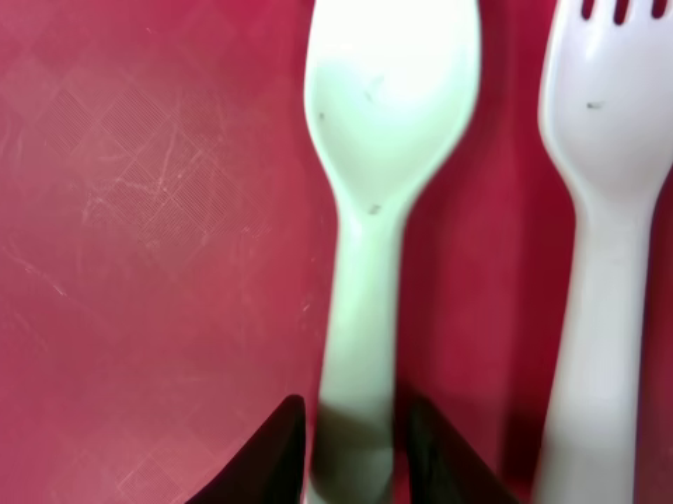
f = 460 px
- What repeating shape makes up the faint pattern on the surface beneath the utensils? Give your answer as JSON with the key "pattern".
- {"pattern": "diamonds"}
- Not the pixel distance, the real one: how far is the fork at (616, 167) from the spoon at (383, 167)?
- It comes to 41 mm.
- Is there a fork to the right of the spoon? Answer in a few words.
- Yes, there is.
- Looking at this photo, what's the depth of the fork at (616, 167)?
- About 78 mm.
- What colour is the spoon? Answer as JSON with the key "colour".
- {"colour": "pale green"}
- Depth to the spoon at (383, 167), please.
- 84 mm, roughly.
- distance from the point at (604, 380) to the point at (490, 237)?
- ~34 mm
